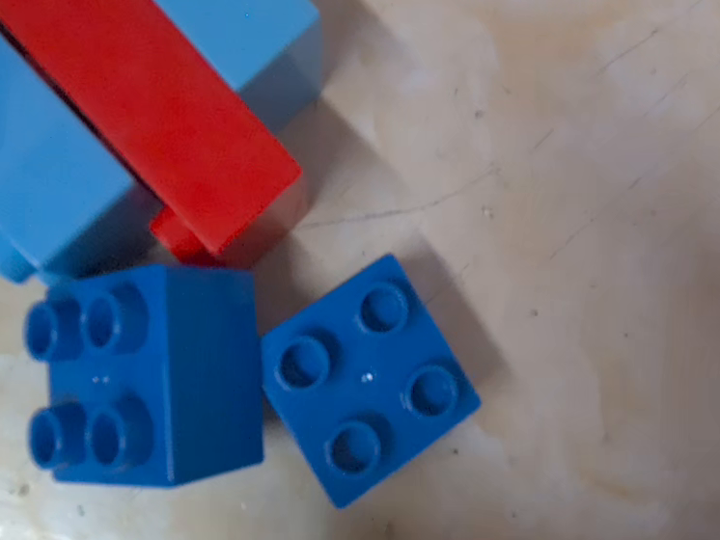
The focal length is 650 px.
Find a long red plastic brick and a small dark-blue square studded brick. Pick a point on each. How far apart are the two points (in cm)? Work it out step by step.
Long red plastic brick: pixel (98, 37), depth ~ 10.3 cm
Small dark-blue square studded brick: pixel (369, 391), depth ~ 11.6 cm
Gap in the image plane ~ 6.9 cm
Depth gap = 11.6 - 10.3 = 1.3 cm
Distance = sqrt(gap in the image plane**2 + depth gap**2) = sqrt(6.9**2 + 1.3**2) = 7.0 cm
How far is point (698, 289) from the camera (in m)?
0.150
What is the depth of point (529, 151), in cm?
14.7
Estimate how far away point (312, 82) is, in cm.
13.1
